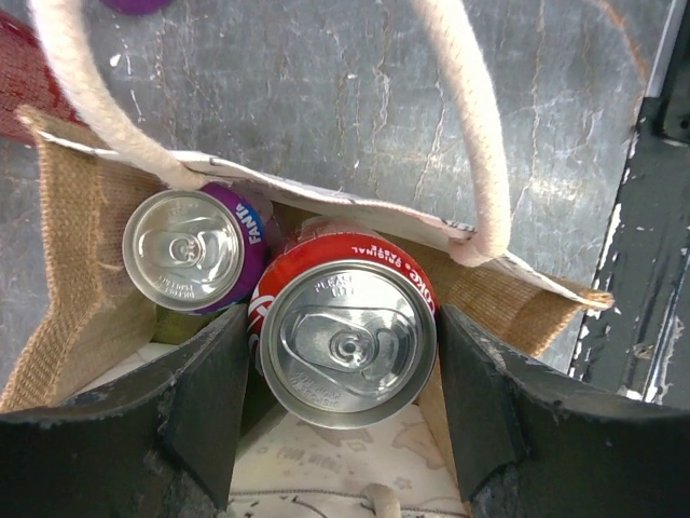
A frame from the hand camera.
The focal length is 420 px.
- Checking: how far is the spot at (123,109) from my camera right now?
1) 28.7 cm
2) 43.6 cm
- 1) 28.7 cm
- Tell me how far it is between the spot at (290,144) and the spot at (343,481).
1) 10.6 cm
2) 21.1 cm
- 2) 21.1 cm
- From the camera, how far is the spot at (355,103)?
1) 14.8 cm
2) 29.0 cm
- 2) 29.0 cm
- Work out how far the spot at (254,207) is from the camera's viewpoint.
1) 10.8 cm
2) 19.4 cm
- 2) 19.4 cm
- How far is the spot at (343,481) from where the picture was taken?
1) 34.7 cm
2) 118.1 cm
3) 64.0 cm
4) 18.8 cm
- 4) 18.8 cm
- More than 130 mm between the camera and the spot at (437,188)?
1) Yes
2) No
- 1) Yes
